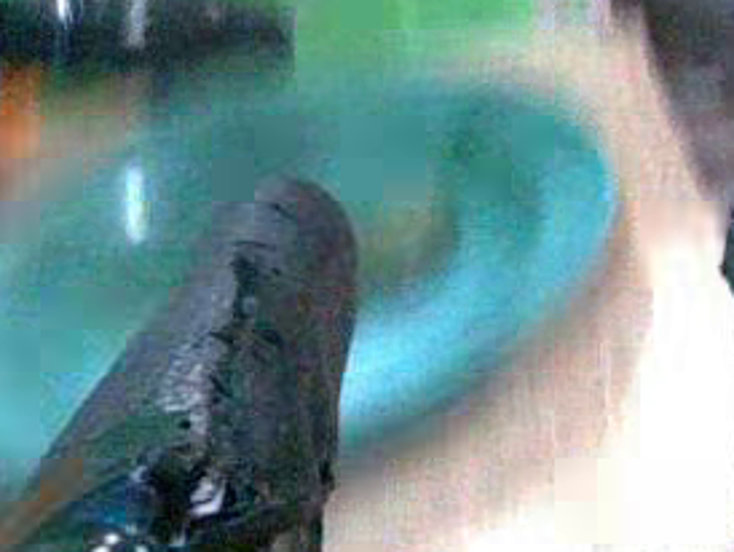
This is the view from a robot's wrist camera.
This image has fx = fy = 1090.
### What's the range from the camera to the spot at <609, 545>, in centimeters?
Depth: 27.8 centimeters.

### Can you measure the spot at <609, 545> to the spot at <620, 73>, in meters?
That's roughly 0.278 meters.

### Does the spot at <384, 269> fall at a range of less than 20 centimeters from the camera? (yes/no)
no

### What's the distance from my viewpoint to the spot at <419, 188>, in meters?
Its depth is about 0.406 meters.

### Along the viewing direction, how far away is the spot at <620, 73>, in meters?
0.497 meters from the camera.

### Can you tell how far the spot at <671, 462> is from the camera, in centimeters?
It's about 29.4 centimeters away.

